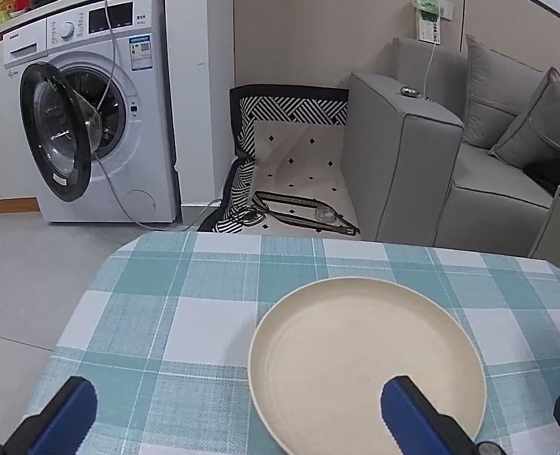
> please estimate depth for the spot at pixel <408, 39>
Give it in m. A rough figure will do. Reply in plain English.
The distance from the camera to the spot at pixel <408, 39> is 1.24m.
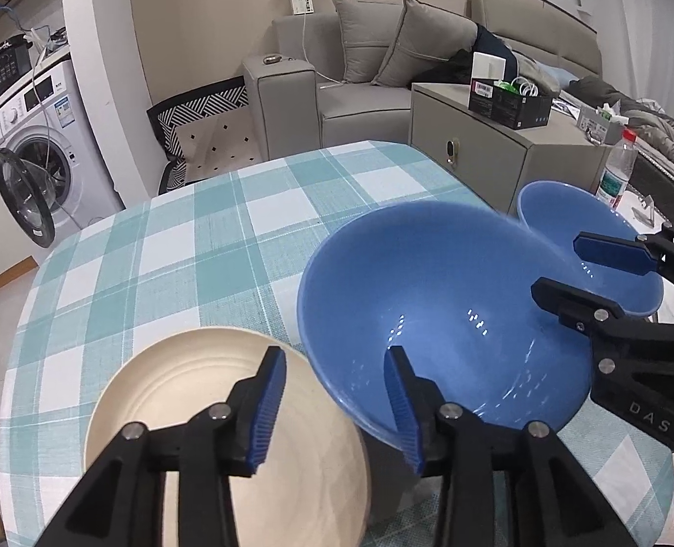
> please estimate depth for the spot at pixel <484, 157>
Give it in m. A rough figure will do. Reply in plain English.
The distance from the camera to the spot at pixel <484, 157> is 0.55m.
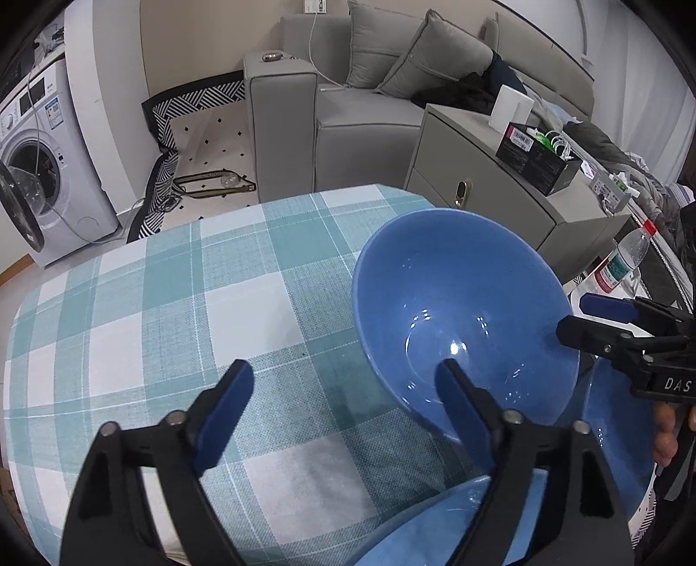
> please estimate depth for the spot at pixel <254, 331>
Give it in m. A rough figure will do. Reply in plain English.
The distance from the camera to the spot at pixel <254, 331> is 0.21m.
